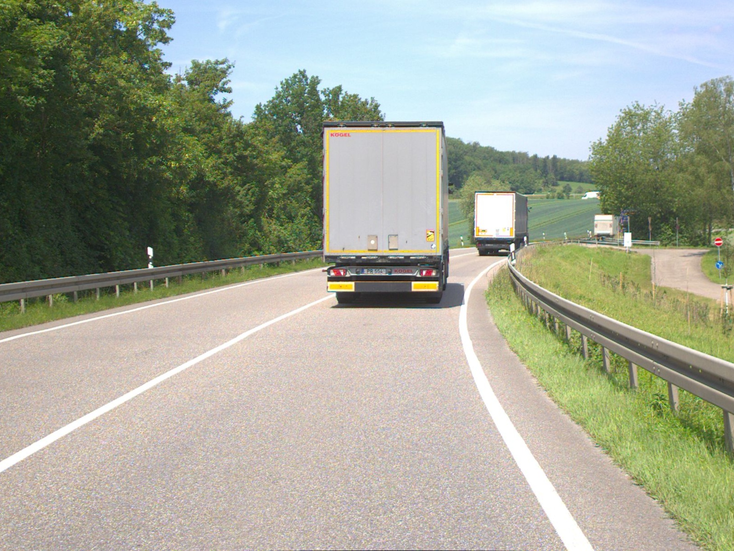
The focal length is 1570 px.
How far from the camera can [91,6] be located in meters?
42.8

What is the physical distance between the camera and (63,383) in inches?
650

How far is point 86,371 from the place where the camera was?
1784 centimetres

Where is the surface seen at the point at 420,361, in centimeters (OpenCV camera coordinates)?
(66, 105, 1929)

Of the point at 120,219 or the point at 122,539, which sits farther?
the point at 120,219

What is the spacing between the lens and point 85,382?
1655 centimetres

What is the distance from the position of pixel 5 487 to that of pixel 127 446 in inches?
76.5

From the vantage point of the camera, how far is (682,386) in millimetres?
11762

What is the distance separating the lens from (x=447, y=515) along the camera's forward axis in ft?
28.8

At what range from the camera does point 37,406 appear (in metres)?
14.3

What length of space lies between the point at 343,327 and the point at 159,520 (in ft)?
56.2

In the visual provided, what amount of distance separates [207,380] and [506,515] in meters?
8.39

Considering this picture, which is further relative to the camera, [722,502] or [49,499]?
[49,499]

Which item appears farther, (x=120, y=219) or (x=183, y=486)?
(x=120, y=219)

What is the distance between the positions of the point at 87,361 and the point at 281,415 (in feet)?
20.4

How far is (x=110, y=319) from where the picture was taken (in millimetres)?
28473

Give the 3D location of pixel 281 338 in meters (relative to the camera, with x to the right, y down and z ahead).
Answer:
(-1.27, 0.92, 23.37)

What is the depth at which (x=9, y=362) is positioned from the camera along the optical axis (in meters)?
19.1

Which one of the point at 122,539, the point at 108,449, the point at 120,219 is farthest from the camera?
the point at 120,219

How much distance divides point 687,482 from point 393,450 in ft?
9.17

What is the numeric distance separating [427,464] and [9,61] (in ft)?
74.1

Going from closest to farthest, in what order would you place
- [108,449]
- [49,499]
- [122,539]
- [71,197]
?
1. [122,539]
2. [49,499]
3. [108,449]
4. [71,197]

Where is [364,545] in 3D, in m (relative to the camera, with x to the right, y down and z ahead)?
(-0.01, 1.35, 7.93)
